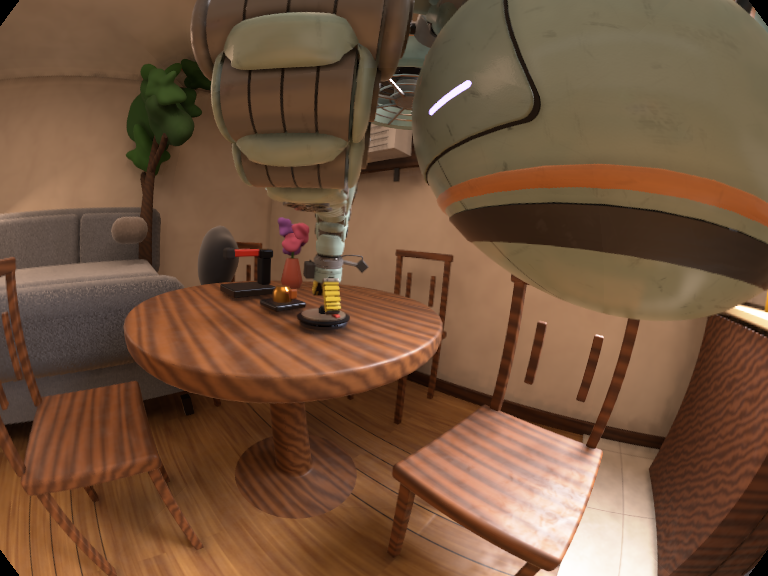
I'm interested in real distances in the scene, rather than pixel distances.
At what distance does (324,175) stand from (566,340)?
5.613 feet

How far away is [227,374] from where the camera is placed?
1.303 feet

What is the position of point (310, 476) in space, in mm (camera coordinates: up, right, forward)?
(-793, -309, 965)

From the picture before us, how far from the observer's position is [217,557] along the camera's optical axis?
494mm

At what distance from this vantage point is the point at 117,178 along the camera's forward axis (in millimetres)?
1696

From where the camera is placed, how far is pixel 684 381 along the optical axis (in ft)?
2.91

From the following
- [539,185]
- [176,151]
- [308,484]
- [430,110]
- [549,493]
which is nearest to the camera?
[539,185]

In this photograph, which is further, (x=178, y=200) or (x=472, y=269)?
(x=178, y=200)

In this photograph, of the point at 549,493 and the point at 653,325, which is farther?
the point at 653,325

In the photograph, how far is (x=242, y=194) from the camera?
289.8 centimetres

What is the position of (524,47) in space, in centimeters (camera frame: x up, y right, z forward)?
(8.2, 4.8, 6.2)

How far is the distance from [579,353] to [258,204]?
351.2 cm

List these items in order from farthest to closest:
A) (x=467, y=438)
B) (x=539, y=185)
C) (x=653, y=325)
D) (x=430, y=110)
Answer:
1. (x=653, y=325)
2. (x=467, y=438)
3. (x=430, y=110)
4. (x=539, y=185)

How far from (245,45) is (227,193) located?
130.48 inches

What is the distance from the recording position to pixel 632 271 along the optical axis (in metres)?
0.08

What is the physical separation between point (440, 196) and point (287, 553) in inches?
43.53

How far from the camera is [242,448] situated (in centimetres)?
109.5

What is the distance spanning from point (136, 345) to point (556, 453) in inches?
41.97

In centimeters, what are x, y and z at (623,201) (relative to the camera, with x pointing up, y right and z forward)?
(2.9, 8.0, 6.6)

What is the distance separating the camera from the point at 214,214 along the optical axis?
267.4 cm

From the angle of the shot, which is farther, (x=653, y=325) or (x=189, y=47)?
(x=189, y=47)

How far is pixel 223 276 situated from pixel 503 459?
1578 millimetres

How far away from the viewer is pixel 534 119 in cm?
7.4
